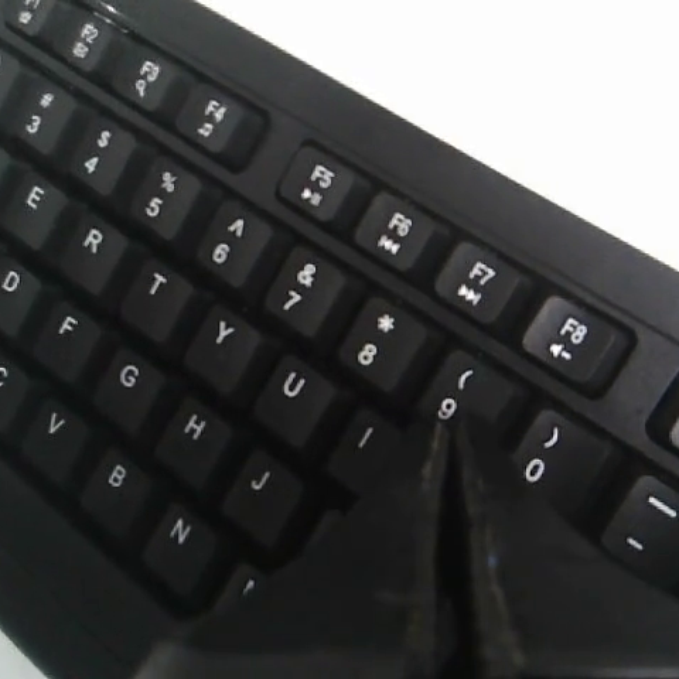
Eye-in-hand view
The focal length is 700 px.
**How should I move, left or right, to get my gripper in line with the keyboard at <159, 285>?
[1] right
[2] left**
[2]

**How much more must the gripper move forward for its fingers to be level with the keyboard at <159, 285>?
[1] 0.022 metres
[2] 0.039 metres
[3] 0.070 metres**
[2]

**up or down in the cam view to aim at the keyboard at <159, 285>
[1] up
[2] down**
[1]

